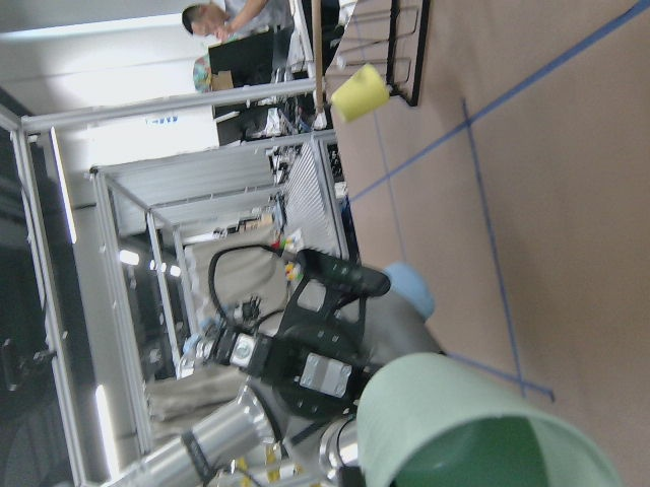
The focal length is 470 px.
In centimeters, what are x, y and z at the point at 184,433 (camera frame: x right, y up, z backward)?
(-21.1, -28.5, -69.7)

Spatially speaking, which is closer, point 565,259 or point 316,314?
point 316,314

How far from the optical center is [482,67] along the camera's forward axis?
64.8cm

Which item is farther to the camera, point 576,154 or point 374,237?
point 374,237

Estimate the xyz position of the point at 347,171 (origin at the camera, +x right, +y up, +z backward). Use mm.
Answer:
(66, 216, -1445)

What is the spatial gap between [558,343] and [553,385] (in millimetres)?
69

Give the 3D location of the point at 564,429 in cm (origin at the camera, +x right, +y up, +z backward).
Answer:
(10.2, -8.0, -20.0)

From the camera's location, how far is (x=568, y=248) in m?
0.556

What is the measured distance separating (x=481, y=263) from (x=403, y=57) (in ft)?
1.371

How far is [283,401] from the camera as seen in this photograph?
0.353 m

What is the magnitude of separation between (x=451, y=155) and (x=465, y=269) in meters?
0.198

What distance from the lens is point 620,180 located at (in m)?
0.462

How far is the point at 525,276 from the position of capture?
2.139 feet

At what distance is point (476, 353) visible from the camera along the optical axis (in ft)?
2.768

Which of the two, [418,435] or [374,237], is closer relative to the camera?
[418,435]

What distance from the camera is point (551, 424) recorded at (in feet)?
0.667

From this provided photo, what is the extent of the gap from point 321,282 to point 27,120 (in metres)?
1.359

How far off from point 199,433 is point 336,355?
39.9 centimetres

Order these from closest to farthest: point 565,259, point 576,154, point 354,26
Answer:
point 576,154 < point 565,259 < point 354,26

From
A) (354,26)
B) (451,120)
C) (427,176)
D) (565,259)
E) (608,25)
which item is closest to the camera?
(608,25)

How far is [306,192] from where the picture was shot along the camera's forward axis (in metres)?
2.483

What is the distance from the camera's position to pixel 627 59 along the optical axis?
42.6cm

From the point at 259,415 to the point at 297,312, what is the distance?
296mm
